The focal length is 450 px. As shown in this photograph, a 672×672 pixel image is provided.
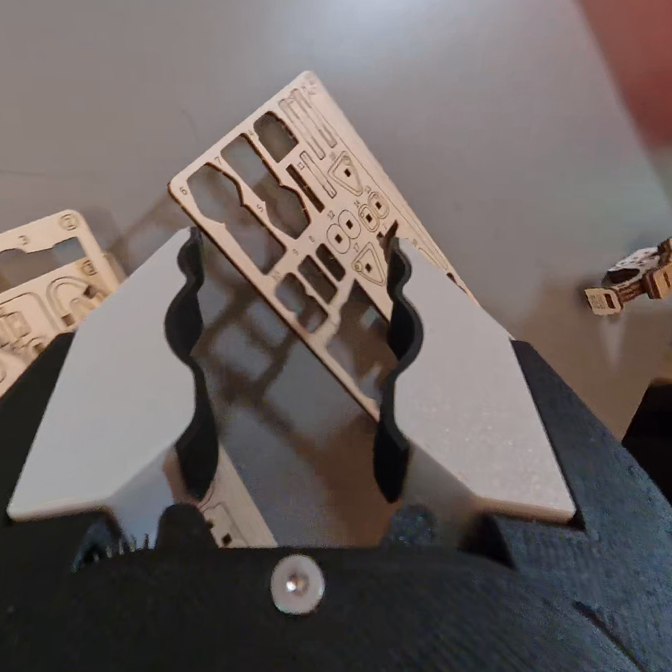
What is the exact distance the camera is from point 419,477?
0.07 metres

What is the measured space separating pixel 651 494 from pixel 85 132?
0.17 m

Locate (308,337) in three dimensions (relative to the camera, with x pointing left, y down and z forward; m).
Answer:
(0.013, -0.002, 0.183)

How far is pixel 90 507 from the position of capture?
6.3cm

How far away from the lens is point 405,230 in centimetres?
20.9

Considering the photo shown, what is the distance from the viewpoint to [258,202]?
162mm

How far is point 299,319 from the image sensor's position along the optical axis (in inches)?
7.24

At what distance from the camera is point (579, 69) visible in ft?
0.91

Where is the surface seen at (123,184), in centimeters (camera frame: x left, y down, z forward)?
(7.4, -5.3, 14.4)

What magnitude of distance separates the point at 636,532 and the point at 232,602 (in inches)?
2.07

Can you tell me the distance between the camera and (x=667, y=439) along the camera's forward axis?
15.33 inches

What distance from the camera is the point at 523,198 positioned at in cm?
25.6

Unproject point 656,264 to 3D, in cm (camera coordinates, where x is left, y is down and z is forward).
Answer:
(-18.8, -4.6, 27.9)

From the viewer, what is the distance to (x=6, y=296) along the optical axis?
0.12 meters
